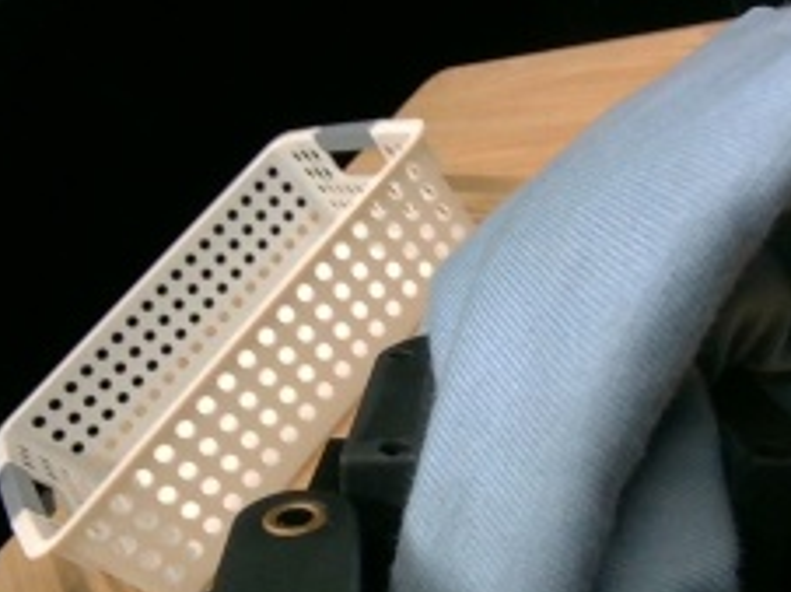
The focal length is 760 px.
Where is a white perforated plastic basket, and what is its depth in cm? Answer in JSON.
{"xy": [236, 366], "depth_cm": 37.6}
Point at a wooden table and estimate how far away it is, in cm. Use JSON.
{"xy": [537, 103], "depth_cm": 55.2}
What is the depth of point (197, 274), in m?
0.557
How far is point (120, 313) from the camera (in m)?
0.531
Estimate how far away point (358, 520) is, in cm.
7.5
